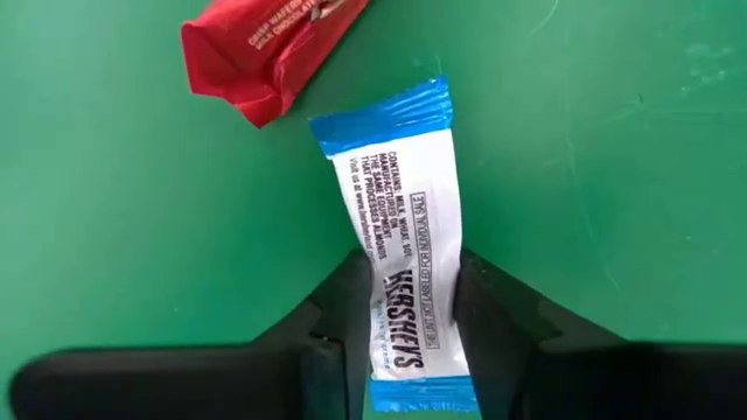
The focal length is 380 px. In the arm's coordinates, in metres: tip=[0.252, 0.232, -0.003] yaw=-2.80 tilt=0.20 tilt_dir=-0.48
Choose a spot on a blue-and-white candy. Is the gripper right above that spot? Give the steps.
Blue-and-white candy: at (402, 252)
Going straight down, the gripper lands at: (409, 274)
Offset right in the image: about -0.001 m
Offset up in the image: about 0.012 m
Image right, in the arm's axes = (cos(yaw), sin(yaw)) = (cos(-2.80), sin(-2.80)) = (-0.942, -0.335)
Image up, in the arm's axes = (-sin(yaw), cos(yaw)) = (0.335, -0.942)
Move = offset right * image right + offset up * image up = -0.001 * (-0.942, -0.335) + 0.012 * (0.335, -0.942) = (0.005, -0.011) m
Target = tip + move = (0.252, 0.232) + (0.005, -0.011) = (0.257, 0.221) m
Distance to move = sqrt(0.005^2 + (-0.011)^2) = 0.012 m
Lined up (within 0.02 m)? 0.012 < 0.02, so yes
